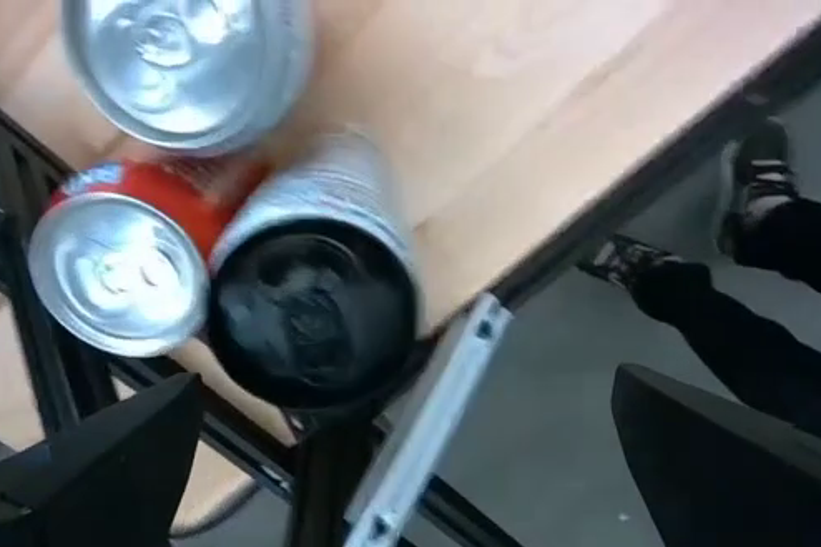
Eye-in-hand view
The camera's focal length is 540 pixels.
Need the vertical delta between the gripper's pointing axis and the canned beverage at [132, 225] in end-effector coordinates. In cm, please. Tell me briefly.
Estimate: 2.3 cm up.

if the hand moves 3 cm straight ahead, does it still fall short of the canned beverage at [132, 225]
Yep

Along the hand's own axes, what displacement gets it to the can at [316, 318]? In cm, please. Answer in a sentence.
The fingertips need to go 1.8 cm left, 0.7 cm up and 2.7 cm forward.

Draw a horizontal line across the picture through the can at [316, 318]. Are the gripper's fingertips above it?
Nope.

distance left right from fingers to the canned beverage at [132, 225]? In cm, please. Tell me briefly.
Roughly 7.4 cm left for the canned beverage at [132, 225].

